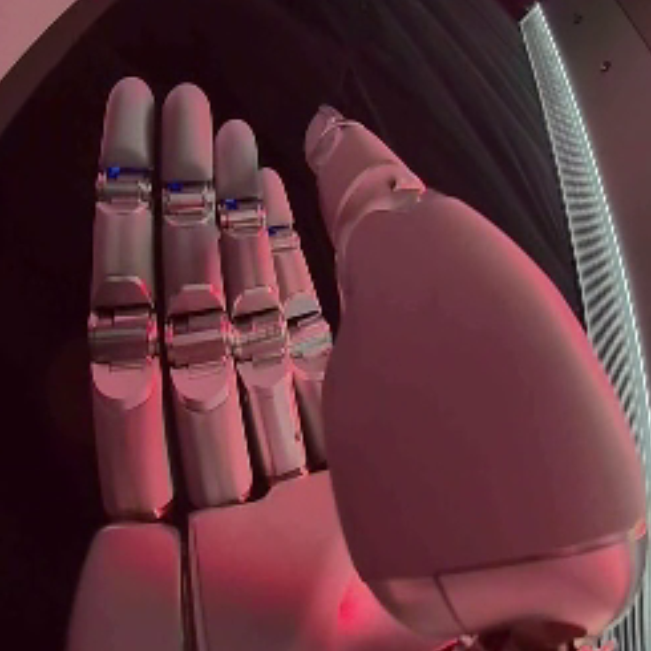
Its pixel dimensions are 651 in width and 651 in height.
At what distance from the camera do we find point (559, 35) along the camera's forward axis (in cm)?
178.4

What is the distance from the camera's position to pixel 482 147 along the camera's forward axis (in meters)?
1.12

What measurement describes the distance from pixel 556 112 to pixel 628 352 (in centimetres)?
131.0

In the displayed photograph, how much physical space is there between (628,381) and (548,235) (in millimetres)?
576

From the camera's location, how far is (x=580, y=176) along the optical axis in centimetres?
146.3

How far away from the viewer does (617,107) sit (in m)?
1.29

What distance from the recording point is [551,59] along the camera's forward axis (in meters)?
1.83

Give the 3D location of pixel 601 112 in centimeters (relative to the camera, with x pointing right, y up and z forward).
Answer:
(147.3, 87.4, 139.4)

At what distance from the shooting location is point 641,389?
1.02 metres

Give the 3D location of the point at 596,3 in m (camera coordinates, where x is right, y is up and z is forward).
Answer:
(1.723, 1.612, 1.461)

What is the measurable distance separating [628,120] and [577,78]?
0.53 m

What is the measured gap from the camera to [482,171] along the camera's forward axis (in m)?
1.07

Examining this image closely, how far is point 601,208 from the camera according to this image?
132.5 centimetres

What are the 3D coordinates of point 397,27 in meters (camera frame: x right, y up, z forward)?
(0.228, 0.798, 1.010)

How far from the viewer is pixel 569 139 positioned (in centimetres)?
156.6

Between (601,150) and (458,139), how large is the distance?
1.05 meters

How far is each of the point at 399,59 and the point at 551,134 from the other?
1.34m
